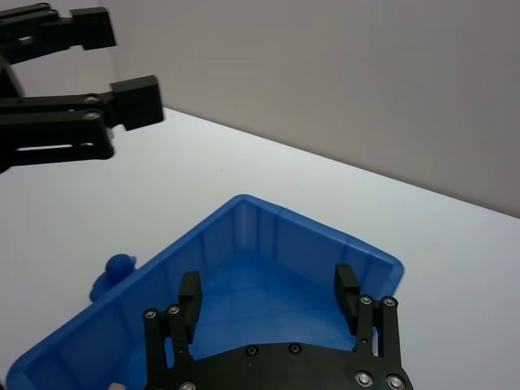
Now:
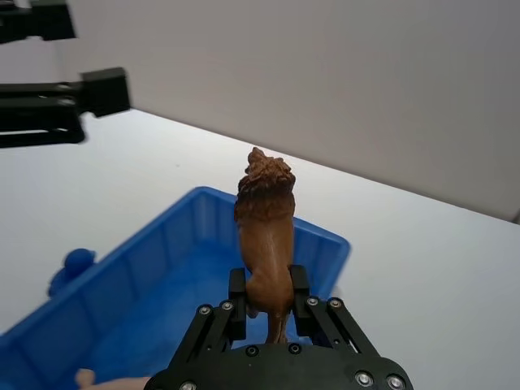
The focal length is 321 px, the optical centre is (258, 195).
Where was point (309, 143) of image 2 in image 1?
[360, 148]
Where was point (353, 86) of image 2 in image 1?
[411, 86]
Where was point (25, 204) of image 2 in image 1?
[78, 206]
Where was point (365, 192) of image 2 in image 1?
[423, 204]
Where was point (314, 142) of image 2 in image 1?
[365, 148]
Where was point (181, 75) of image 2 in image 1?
[229, 79]
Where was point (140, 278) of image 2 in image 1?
[177, 288]
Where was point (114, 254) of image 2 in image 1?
[152, 263]
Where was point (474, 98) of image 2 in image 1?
out of view
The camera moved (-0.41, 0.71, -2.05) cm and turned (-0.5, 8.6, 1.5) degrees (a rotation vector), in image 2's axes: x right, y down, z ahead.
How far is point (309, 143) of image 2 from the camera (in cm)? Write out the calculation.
Match in image 1: (360, 148)
Lens distortion: small
Corrected for the turn = (360, 148) rotated by (0.5, -8.6, -1.5) degrees = (308, 145)
Shift in y = 145 − 143 = 2 px, too small to triangulate
Depth by eye ≈ 56.8 cm
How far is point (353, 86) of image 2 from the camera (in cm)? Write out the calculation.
Match in image 1: (411, 86)
Lens distortion: small
Corrected for the turn = (411, 86) rotated by (0.5, -8.6, -1.5) degrees = (353, 86)
Shift in x = 353 − 353 = 0 px, too small to triangulate
Depth by eye ≈ 48.3 cm
